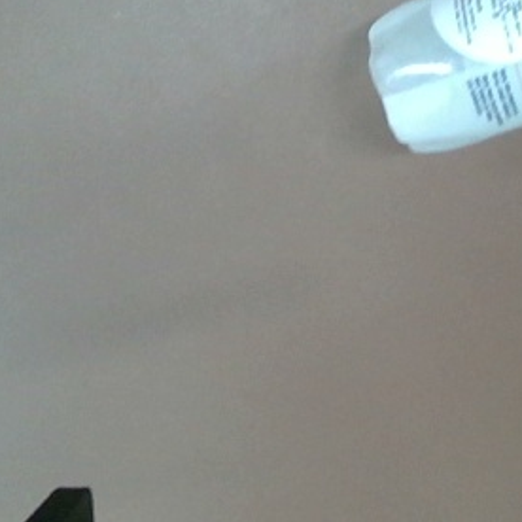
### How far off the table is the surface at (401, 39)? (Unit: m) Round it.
It's 0.06 m up.

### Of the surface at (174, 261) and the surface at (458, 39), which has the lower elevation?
It's the surface at (174, 261).

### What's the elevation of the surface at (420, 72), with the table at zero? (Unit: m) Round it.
It's 0.07 m up.

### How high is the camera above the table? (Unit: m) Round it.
The camera is at 0.40 m.

